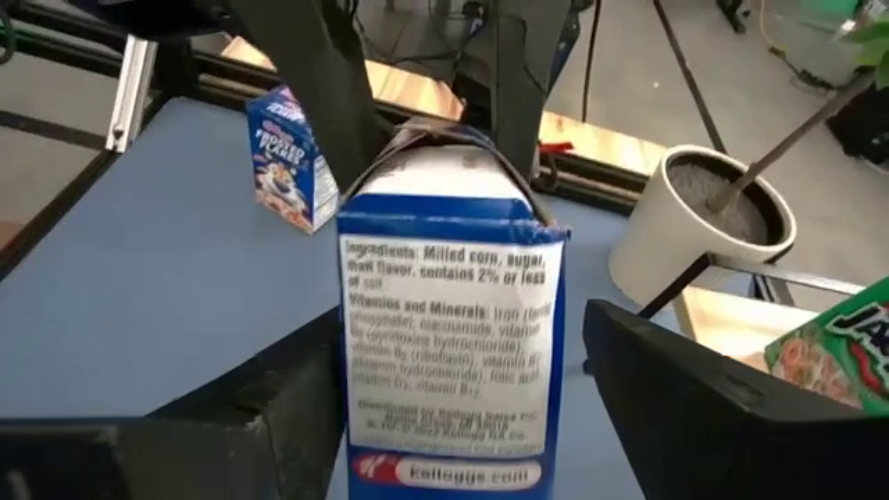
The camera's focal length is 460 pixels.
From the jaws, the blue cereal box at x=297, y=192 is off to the left as seen in the photo.
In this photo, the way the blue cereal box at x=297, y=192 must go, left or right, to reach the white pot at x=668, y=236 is right.
